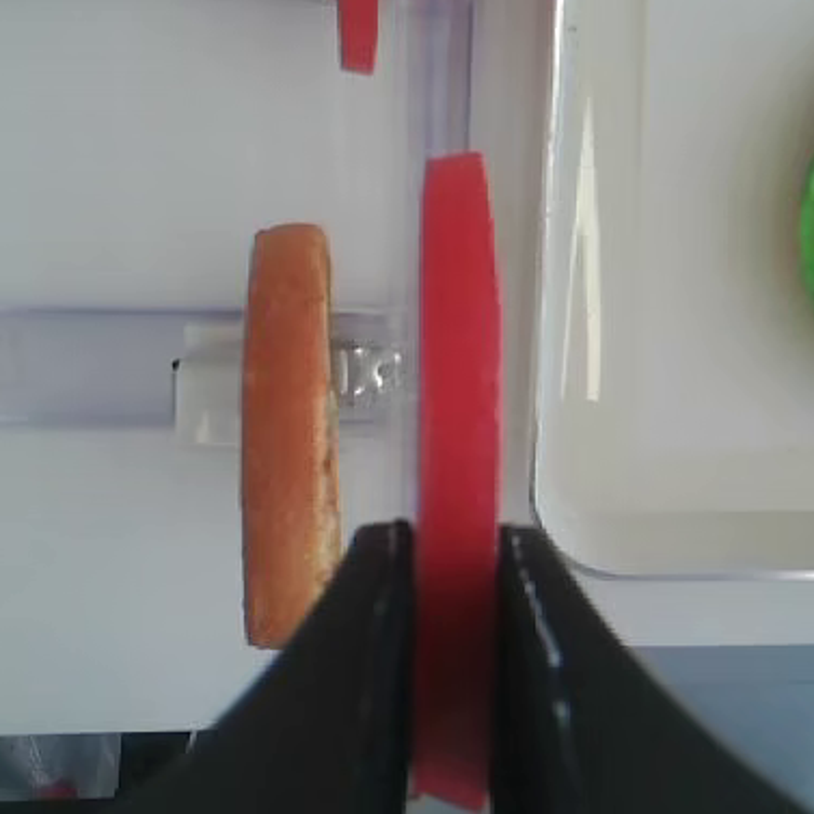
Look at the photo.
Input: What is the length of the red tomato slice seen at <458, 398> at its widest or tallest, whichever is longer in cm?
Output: 6.5 centimetres
